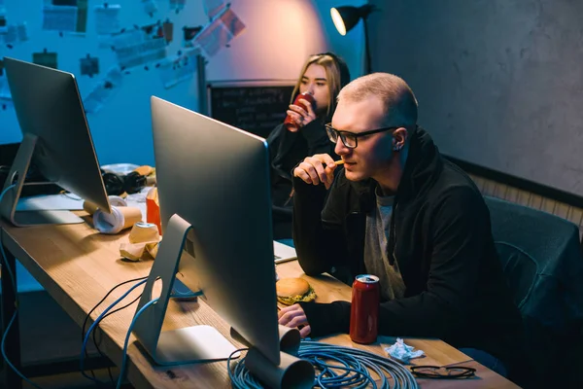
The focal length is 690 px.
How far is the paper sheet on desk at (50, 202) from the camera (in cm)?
253.4
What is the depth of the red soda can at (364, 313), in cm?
148.7
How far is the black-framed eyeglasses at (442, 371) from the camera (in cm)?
138.3
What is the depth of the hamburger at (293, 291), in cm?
173.5
